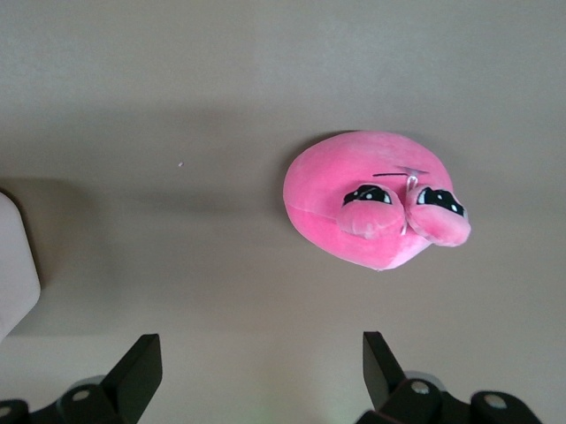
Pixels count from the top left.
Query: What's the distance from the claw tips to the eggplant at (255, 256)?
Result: not visible
